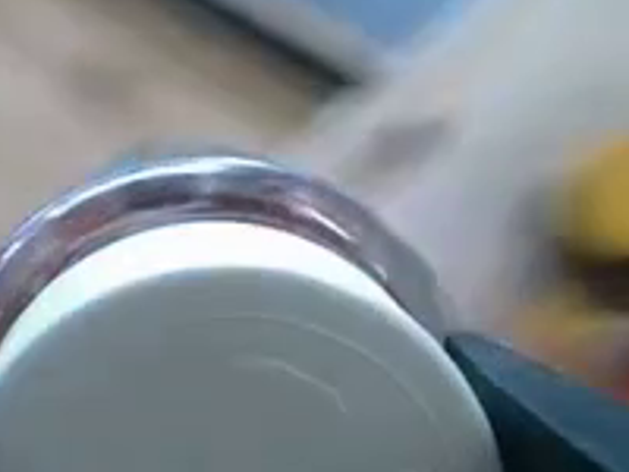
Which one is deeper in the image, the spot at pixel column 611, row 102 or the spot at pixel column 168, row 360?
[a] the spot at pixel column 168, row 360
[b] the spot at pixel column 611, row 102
[b]
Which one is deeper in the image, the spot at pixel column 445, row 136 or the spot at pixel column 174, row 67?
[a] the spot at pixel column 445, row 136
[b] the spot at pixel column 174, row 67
[b]
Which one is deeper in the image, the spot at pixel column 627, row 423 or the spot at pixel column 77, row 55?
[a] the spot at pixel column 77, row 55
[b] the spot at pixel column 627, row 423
[a]
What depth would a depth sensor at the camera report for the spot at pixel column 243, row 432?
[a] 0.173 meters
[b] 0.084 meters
[b]
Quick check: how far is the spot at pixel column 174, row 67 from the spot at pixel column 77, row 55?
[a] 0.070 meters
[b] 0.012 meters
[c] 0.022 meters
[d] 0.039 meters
[a]
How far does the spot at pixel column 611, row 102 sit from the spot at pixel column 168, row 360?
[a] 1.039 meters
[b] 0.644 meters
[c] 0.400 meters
[c]
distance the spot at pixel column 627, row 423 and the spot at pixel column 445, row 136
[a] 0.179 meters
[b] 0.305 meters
[b]
